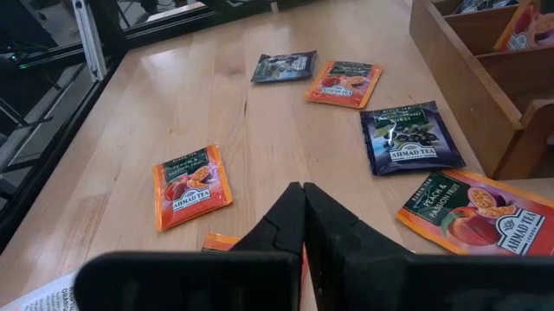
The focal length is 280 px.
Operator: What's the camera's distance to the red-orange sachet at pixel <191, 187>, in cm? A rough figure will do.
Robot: 24 cm
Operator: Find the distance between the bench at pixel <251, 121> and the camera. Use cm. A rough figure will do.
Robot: 30 cm
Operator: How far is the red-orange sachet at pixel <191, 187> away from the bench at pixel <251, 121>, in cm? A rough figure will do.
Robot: 10 cm
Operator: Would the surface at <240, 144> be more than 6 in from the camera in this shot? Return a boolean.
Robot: True
